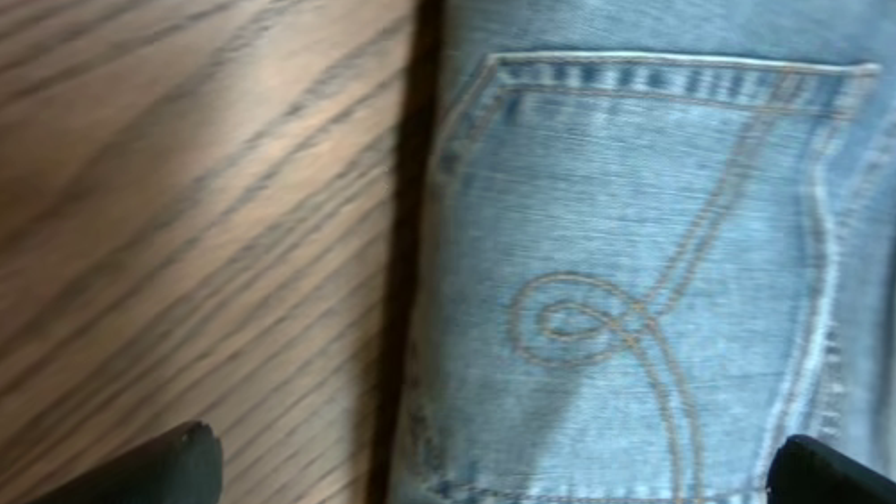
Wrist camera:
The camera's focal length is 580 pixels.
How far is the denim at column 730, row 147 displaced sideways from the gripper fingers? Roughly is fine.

6 cm to the right

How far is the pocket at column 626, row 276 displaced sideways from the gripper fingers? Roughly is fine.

3 cm to the right

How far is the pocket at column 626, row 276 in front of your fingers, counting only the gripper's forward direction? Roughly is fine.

5 cm

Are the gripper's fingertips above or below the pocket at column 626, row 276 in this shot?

below

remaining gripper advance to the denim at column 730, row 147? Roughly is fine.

7 cm

